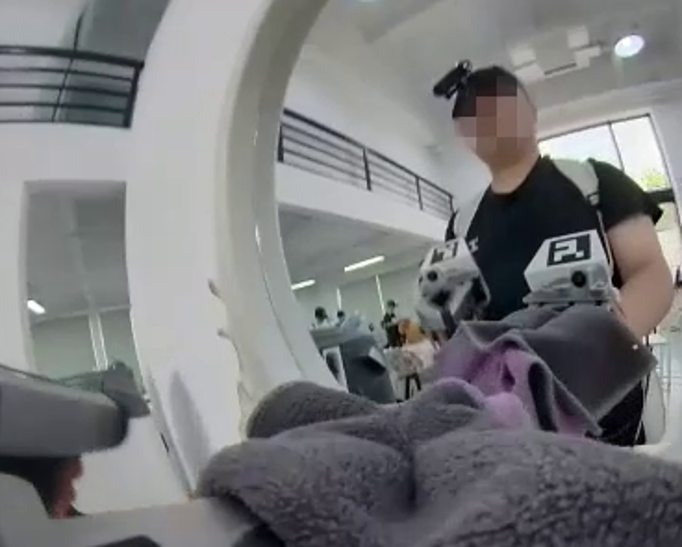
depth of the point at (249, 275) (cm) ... 30.6
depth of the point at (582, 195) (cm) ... 39.7
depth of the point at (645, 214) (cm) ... 32.8
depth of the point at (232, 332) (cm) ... 32.2
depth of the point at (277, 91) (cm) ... 33.7
